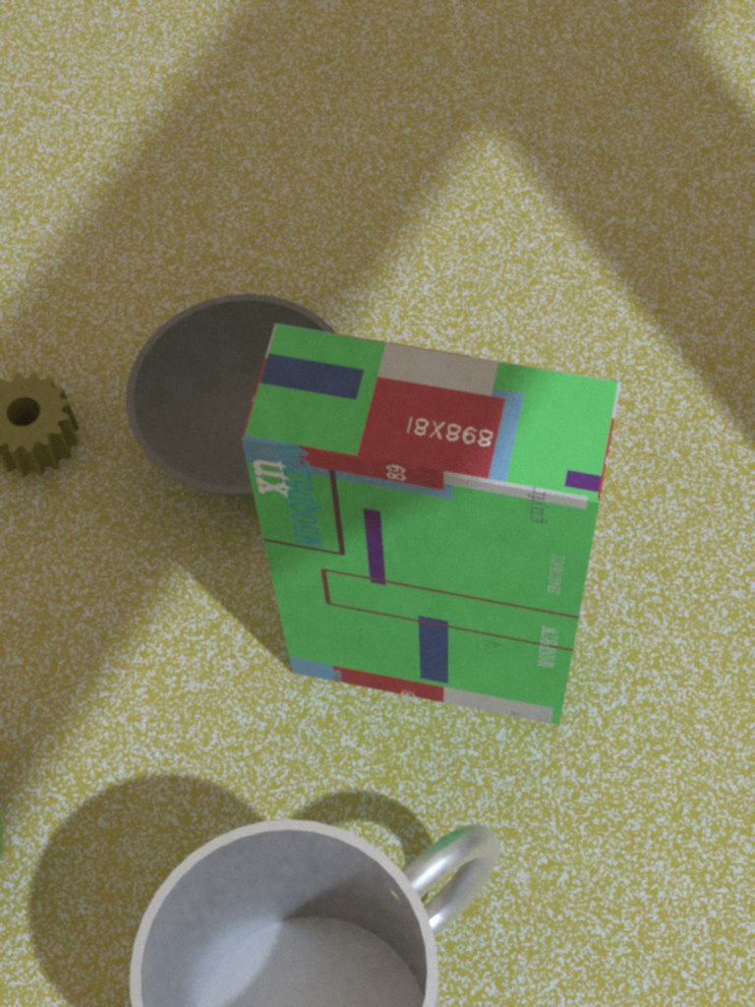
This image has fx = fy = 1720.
**How far do you reckon the gear at x=43, y=428 is from the mug at x=304, y=919?**
21.2 cm.

**Where along the depth axis is the mug at x=304, y=919, counting from the camera?**
58.8 cm.

**Taking the box at x=428, y=515 as the closer one, how much farther is point x=359, y=323?**
21.1 cm.

**From this vantage point, how far off is point x=111, y=538?**
66.0 cm.

**Depth of point x=564, y=481 from the viewer?**
46.2 cm.

**Which sits closer to the camera, point x=516, y=546 or the gear at x=43, y=428, in this frame?**
Point x=516, y=546.

**Judging from the image, how far is point x=359, y=323 from the box at x=428, y=515?**
22.5 cm.

**Straight-line distance, point x=564, y=481 to point x=457, y=578?**
7.3 cm.

